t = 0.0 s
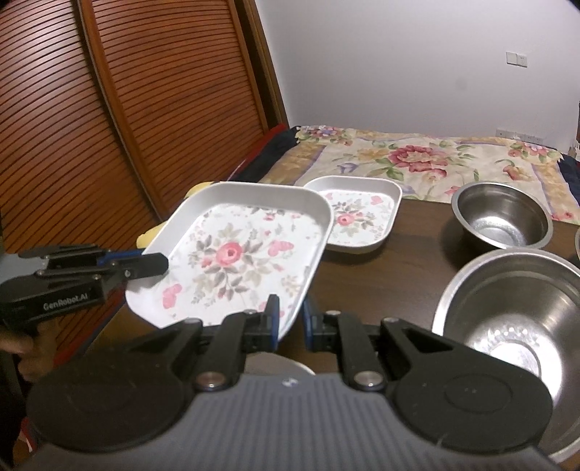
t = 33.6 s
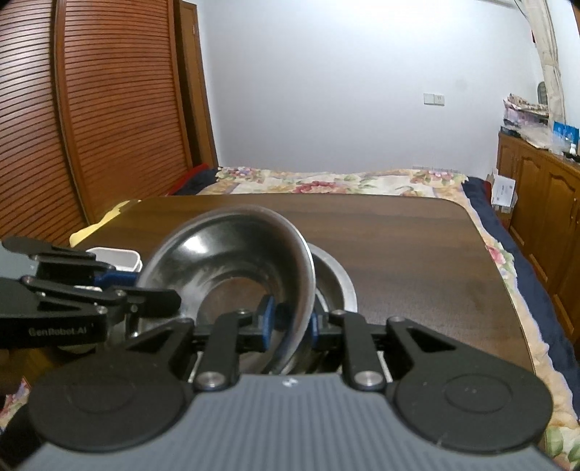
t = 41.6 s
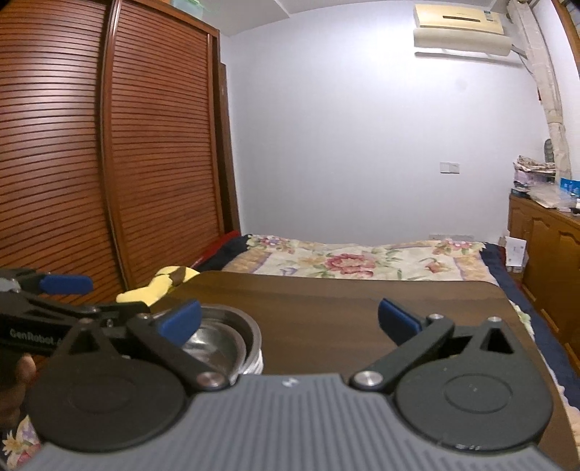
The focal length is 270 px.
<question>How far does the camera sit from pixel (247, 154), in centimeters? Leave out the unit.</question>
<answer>240.3</answer>
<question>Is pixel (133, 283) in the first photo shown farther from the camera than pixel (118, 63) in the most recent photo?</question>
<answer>no</answer>
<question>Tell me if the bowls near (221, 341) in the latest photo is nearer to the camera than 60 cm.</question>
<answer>yes</answer>
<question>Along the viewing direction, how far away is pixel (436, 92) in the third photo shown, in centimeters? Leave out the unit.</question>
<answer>170.5</answer>
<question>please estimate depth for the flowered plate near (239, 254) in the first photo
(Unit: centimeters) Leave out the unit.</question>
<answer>19.4</answer>
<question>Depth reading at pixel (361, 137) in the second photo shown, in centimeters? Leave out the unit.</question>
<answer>197.1</answer>
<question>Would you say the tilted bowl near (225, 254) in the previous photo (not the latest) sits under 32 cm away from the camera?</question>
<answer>yes</answer>
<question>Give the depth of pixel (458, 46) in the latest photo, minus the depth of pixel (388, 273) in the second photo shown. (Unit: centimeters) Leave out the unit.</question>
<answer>116.2</answer>
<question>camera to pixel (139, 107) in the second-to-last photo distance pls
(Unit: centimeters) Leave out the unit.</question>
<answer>97.4</answer>
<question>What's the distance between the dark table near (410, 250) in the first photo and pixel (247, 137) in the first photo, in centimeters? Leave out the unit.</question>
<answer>109.4</answer>
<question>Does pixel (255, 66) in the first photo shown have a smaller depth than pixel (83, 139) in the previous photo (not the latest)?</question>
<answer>no</answer>
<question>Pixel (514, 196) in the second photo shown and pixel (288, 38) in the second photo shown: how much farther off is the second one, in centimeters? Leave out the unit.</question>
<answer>35.6</answer>
